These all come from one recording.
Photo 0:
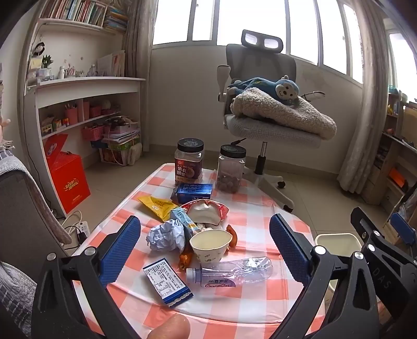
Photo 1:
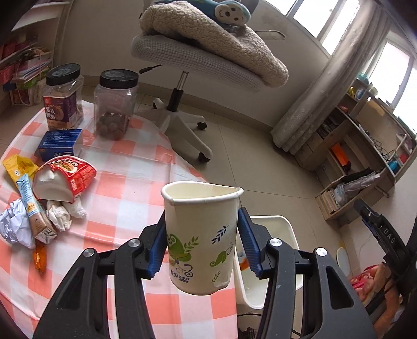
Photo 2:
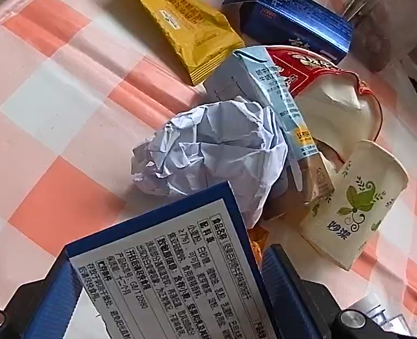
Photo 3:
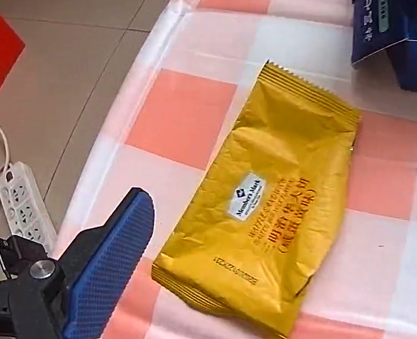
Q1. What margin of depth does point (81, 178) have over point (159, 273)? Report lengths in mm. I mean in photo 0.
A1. It's 526mm farther away.

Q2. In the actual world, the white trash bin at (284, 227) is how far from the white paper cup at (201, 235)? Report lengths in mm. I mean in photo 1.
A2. Best guess: 428mm.

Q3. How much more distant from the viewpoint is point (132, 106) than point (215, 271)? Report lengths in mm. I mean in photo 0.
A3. 1027mm.

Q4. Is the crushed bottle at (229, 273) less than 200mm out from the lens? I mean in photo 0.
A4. no

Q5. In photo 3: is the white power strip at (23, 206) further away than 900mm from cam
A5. no

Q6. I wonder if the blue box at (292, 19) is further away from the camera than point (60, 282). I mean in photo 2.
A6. yes

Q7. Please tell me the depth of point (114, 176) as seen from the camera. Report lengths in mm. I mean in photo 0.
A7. Depth: 1133mm.

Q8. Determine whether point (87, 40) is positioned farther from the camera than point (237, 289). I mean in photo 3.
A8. yes

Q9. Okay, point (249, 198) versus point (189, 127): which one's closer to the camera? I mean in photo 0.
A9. That's point (249, 198).

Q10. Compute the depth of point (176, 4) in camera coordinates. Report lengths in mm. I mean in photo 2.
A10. Its depth is about 293mm.

